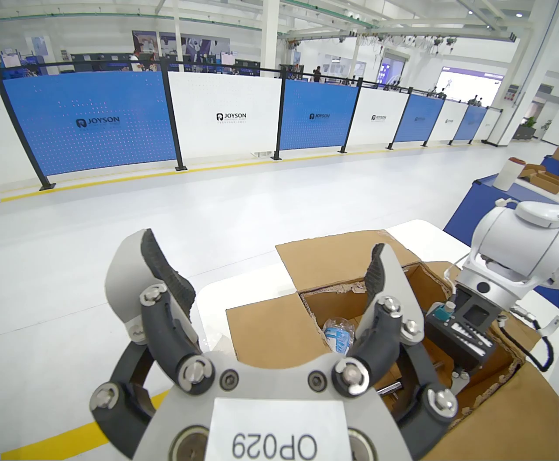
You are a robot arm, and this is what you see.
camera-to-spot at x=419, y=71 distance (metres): 6.05
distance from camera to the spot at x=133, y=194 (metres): 2.11
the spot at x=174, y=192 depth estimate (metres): 2.18
